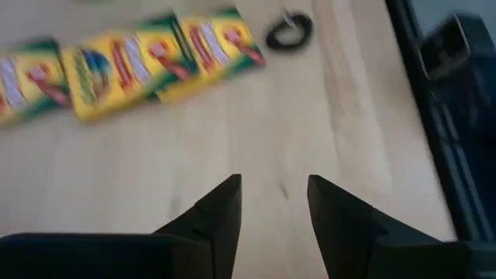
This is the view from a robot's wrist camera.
**how far do the fingers have to go forward to get to the yellow-and-green crayon box @ x=221, y=42
In m, please. Round it.**
about 0.16 m

**Estimate how far the yellow-and-green crayon box @ x=221, y=42 sits to the left or right of the gripper tips. In m, please. Round it.**
left by 0.04 m

**Work out whether, in its camera frame, the gripper shifts up or down to point straight at the yellow-and-green crayon box @ x=221, y=42.**
up

